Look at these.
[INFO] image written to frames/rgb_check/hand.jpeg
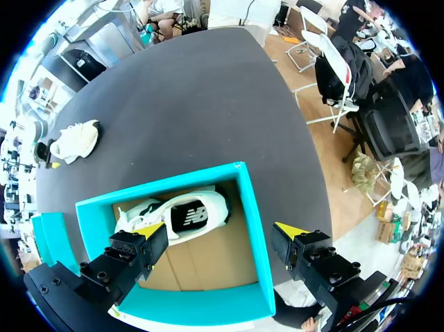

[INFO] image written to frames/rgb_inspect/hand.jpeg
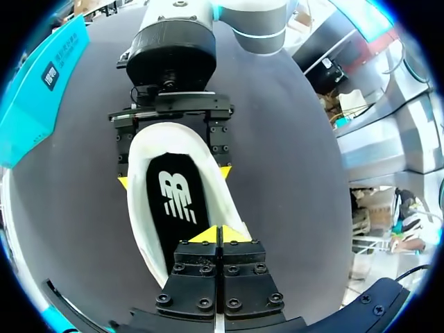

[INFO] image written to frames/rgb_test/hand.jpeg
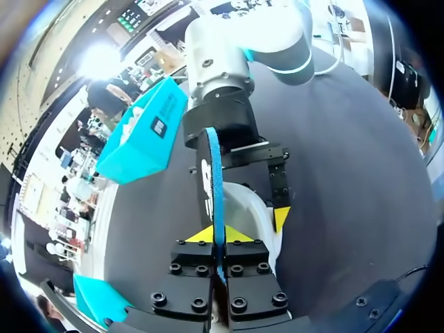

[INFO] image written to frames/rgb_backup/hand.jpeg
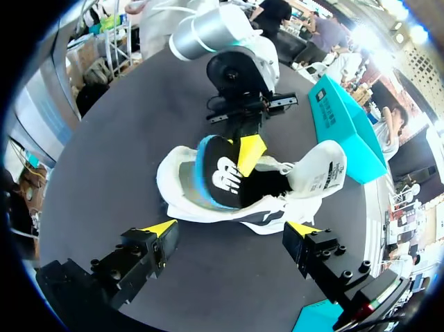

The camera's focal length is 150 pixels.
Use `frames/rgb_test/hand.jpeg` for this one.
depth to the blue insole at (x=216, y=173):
0.092m.
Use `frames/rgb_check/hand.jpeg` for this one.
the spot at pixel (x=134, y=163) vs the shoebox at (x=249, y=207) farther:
The spot at pixel (x=134, y=163).
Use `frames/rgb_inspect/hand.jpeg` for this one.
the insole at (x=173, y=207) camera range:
0.138m.
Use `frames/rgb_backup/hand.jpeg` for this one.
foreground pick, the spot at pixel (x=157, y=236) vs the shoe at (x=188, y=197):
The spot at pixel (x=157, y=236).
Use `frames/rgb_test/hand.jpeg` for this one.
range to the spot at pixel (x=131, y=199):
0.412m.
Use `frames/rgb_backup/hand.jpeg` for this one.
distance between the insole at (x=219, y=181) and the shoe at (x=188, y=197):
0.047m.
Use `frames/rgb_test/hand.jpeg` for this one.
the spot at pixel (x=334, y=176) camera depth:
0.180m.
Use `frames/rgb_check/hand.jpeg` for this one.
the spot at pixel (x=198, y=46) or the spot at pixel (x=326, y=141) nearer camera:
The spot at pixel (x=198, y=46).
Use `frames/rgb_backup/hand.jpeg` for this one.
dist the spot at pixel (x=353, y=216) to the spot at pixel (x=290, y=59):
1.775m.
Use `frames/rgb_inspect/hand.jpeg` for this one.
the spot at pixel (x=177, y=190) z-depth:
0.142m.
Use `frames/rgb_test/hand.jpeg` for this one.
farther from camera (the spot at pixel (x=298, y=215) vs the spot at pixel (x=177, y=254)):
The spot at pixel (x=298, y=215).
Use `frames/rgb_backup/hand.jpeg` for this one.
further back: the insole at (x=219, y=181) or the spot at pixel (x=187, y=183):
The spot at pixel (x=187, y=183).
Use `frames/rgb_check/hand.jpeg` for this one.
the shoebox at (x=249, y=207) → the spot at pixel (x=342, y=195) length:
1.382m.
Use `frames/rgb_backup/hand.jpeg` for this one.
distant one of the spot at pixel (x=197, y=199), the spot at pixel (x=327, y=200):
The spot at pixel (x=327, y=200).
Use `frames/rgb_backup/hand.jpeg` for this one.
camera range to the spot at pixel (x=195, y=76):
0.354m.
